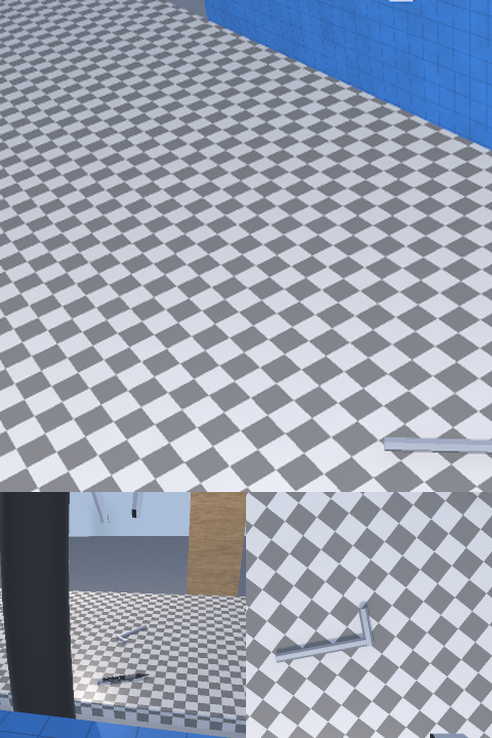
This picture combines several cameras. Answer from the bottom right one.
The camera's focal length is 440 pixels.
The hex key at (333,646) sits 0.393 metres from the camera.
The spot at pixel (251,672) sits 0.398 metres from the camera.
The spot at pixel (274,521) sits 0.391 metres from the camera.
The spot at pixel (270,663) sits 0.399 metres from the camera.
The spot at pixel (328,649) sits 0.393 metres from the camera.
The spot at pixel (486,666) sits 0.408 metres from the camera.
